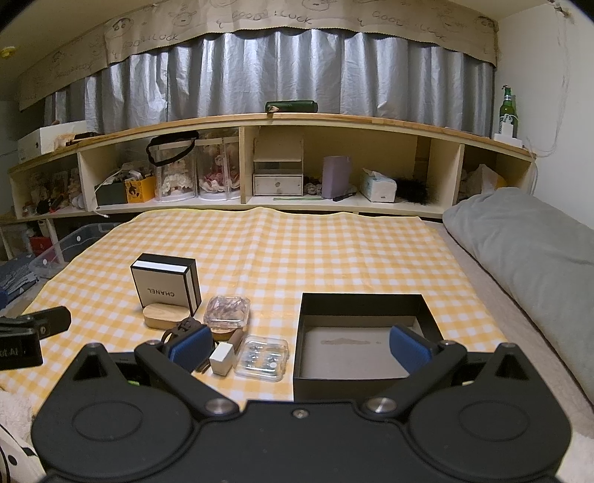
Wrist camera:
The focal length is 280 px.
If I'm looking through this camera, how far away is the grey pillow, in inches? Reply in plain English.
Maybe 20.3 inches.

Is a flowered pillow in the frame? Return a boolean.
False

